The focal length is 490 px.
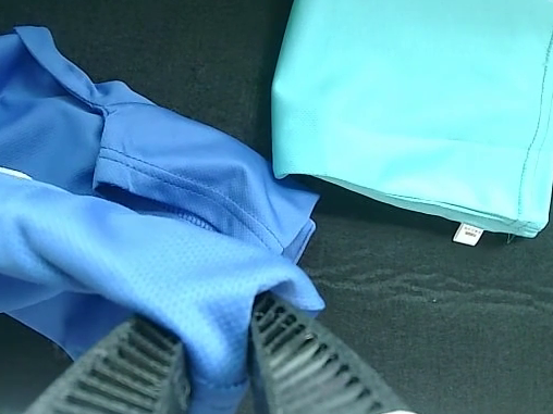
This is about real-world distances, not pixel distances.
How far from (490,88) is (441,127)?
1.57 inches

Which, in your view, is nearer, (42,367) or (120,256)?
(120,256)

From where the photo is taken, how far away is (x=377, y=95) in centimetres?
28.2

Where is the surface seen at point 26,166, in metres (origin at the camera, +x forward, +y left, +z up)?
(0.256, 0.133, 0.021)

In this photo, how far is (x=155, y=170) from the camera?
9.67 inches

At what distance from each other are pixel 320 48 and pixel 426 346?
18.2 centimetres

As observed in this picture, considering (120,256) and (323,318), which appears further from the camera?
(323,318)

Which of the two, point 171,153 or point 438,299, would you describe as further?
point 438,299

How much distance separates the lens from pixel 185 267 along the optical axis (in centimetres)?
11.5

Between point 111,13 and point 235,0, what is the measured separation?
7.4cm

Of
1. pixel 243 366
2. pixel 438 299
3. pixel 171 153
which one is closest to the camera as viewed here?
pixel 243 366

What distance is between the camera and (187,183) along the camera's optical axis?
9.82 inches

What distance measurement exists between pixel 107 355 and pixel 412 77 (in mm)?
246

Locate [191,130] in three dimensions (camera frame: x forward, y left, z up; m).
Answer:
(0.260, 0.045, 0.041)

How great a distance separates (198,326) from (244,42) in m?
0.23

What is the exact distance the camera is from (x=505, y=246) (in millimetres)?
313

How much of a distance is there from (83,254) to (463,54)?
25.7 centimetres

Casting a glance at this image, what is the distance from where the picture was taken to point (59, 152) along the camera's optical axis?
25.7 cm

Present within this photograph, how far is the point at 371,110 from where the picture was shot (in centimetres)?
27.9

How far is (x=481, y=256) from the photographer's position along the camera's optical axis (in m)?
0.31

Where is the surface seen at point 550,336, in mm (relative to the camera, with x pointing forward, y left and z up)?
(310, -164, -78)

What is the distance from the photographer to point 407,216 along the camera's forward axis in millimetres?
303

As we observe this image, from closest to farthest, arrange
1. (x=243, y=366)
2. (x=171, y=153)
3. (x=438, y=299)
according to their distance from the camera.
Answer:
(x=243, y=366) → (x=171, y=153) → (x=438, y=299)
